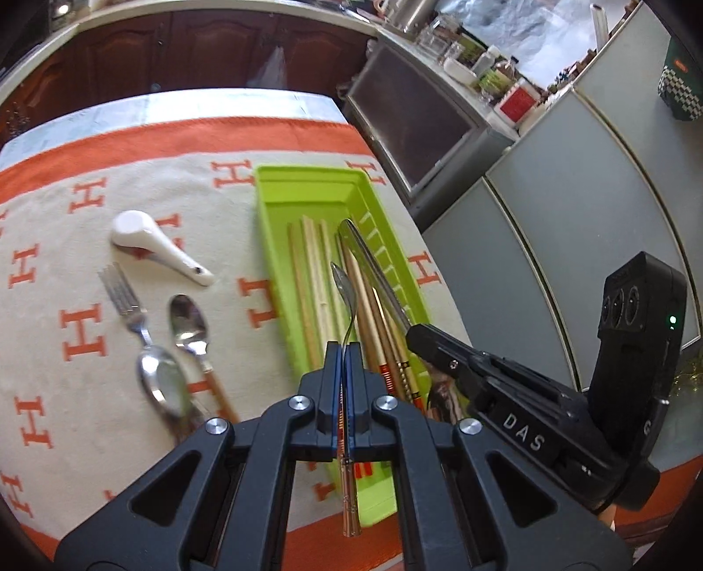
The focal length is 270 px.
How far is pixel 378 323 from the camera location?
0.797 ft

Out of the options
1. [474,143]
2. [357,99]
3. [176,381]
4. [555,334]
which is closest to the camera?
[176,381]

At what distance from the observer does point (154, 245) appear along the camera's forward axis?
0.600ft

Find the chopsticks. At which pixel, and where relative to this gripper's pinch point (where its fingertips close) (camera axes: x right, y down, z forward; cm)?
(317, 281), offset (-2.4, -3.0, 10.9)

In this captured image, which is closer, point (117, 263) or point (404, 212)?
point (117, 263)

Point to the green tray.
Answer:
[273, 210]

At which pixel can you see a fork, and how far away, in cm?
[125,303], 16.5 cm

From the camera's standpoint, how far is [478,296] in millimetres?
619

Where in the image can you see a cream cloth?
(88, 350)

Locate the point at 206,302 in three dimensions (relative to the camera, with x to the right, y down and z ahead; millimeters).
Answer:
(-111, 21, 198)

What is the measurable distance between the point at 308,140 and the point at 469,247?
1.583ft

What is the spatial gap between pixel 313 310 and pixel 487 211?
53.2 cm

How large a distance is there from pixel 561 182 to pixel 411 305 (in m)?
0.469

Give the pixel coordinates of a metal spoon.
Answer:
(342,281)

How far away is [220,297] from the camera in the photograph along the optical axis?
20.5 centimetres

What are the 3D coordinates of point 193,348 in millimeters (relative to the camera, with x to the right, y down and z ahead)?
(-112, 53, 173)

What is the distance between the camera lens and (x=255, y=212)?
0.830 feet

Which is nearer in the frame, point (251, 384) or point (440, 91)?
point (251, 384)

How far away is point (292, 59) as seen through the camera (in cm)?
73.3

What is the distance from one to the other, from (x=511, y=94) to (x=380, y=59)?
1.573ft

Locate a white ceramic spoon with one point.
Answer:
[153, 246]

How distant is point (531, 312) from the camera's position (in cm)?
49.0

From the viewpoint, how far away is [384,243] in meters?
0.257
